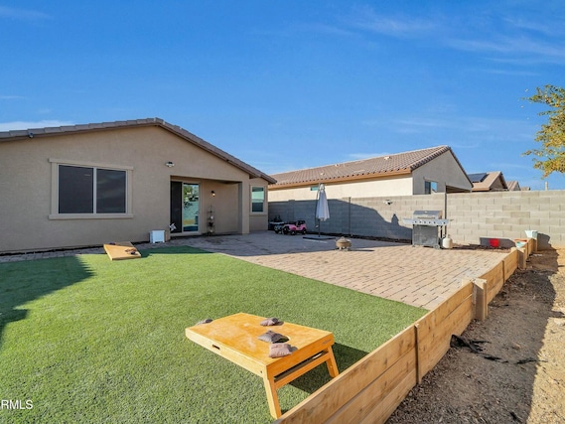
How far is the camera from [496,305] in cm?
464

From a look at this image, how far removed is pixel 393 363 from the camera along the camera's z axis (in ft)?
7.00

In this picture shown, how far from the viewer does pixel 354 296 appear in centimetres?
458

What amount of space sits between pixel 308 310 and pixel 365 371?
217 centimetres

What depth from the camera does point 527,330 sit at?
3.76 metres

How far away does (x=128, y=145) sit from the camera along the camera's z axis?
1005cm

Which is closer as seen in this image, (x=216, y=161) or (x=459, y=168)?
(x=216, y=161)

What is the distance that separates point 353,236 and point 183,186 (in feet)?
28.2

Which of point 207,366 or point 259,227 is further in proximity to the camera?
point 259,227

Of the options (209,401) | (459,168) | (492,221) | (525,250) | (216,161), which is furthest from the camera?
(459,168)

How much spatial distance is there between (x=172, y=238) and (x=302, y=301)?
9163mm

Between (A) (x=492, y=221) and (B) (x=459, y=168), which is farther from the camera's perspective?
(B) (x=459, y=168)

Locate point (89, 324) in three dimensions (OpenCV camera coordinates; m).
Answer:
(-2.30, 1.34, 3.37)

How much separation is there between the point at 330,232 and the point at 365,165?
20.7 ft

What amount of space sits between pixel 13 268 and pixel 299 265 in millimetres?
6467

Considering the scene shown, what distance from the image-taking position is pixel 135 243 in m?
10.2

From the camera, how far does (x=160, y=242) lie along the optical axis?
1056cm

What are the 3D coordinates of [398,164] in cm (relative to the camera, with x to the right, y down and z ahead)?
(663, -272, 1630)

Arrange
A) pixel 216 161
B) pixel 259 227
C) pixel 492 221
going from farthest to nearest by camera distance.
pixel 259 227 → pixel 216 161 → pixel 492 221

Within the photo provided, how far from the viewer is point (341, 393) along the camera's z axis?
161 centimetres

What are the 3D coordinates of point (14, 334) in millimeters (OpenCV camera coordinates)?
(-2927, 1334, 3070)

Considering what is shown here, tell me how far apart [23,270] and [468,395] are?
26.5ft

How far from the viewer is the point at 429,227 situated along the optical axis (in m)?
10.4
